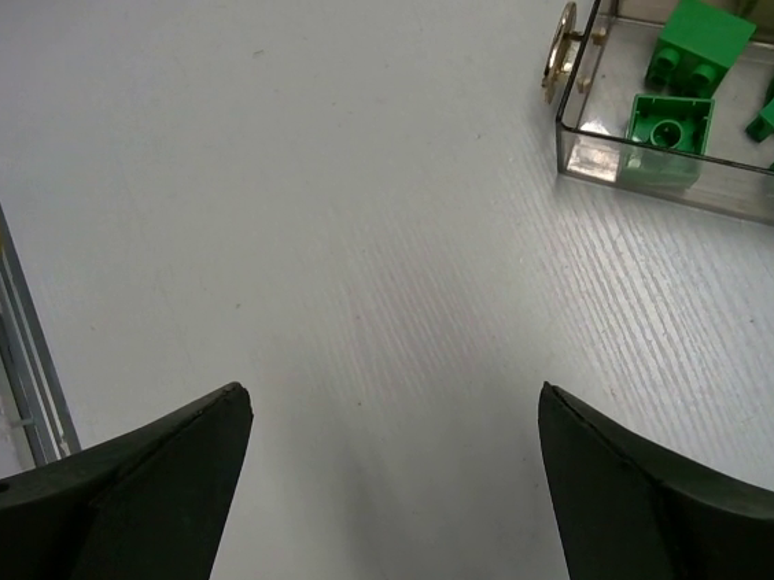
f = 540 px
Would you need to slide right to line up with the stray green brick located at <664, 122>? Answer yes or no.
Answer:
Yes.
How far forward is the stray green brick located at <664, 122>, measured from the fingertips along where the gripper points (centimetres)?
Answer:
13.5 cm.
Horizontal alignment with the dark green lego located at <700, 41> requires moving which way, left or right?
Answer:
Right.
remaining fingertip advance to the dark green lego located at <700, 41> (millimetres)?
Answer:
149 mm.
